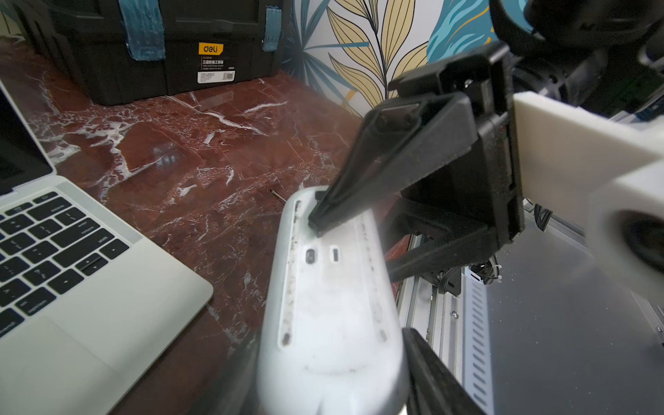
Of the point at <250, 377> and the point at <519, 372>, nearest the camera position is the point at <250, 377>.
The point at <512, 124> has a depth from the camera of 4.3 inches.
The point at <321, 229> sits 4.3 inches from the camera.
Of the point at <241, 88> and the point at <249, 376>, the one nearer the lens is the point at <249, 376>.
